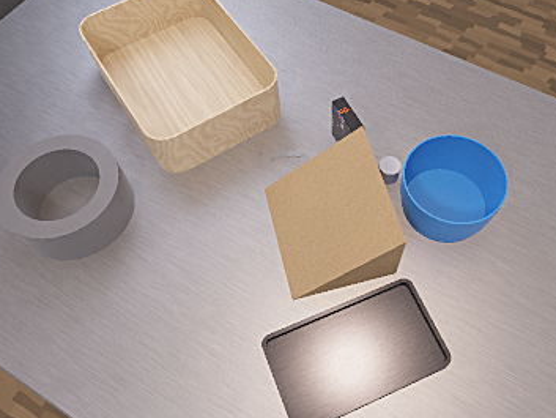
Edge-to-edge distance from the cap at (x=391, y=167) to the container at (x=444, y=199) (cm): 0.7
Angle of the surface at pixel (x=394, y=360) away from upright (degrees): 90
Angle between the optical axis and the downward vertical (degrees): 29
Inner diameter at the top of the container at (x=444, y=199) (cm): 9.2
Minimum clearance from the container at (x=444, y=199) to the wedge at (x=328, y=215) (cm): 2.2
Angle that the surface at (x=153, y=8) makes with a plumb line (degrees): 0
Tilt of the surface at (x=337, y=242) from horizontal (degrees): 35
